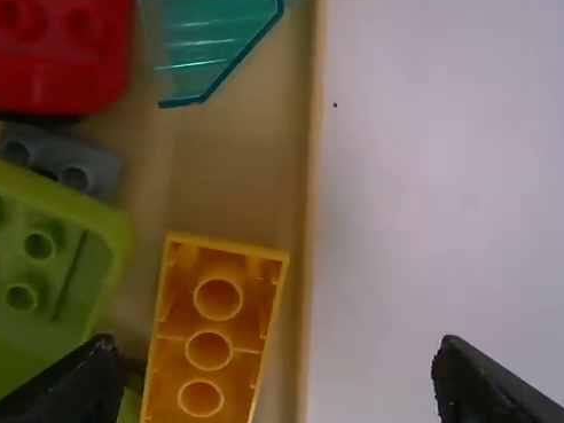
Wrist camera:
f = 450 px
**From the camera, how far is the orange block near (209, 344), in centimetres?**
12.5 centimetres.

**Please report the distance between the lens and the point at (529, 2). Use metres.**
0.122 metres.

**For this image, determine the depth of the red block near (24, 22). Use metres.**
0.092 metres.

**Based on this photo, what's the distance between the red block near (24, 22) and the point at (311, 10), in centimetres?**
7.0 centimetres.

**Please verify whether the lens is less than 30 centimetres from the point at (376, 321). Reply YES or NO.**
YES.

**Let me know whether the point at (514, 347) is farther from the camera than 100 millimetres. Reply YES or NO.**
YES.

